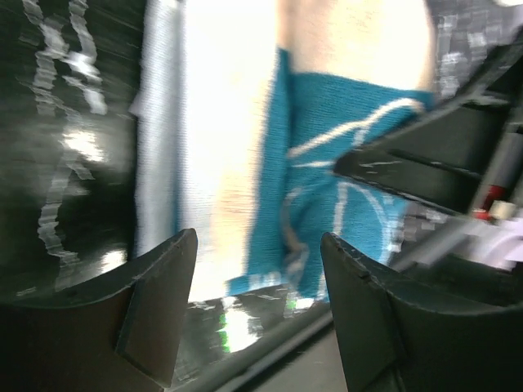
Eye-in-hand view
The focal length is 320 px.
Q: find the forward offset of the patterned towel near column 295, row 82 from the fingertips along the gripper's axis
In centimetres, please.
A: 8.7
Q: Operator question: is the patterned towel near column 295, row 82 to the gripper's left in this view? Answer yes or no.
A: No
